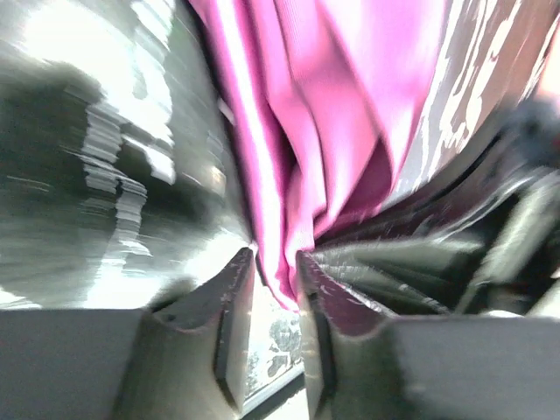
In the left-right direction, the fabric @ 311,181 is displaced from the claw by 1.4 cm right.
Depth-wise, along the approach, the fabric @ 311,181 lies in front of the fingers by 2.0 cm.
